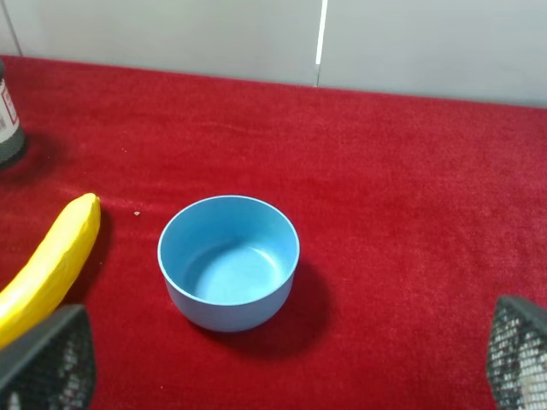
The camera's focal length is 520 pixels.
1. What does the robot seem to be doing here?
It seems to be in a pick-and-place task, perhaps involving the yellow object and the bowl, though nothing is being held yet.
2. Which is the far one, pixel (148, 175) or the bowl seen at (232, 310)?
pixel (148, 175)
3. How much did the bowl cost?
I can't tell the bowl's price from a photo.
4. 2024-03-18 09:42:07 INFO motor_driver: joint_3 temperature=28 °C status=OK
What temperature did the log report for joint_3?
28 °C
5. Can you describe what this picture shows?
A light blue bowl sits on a red cloth surface beside a yellow banana-shaped object, with part of a dark-based container at the left edge, pale panels behind, and gripper fingers at the lower corners.
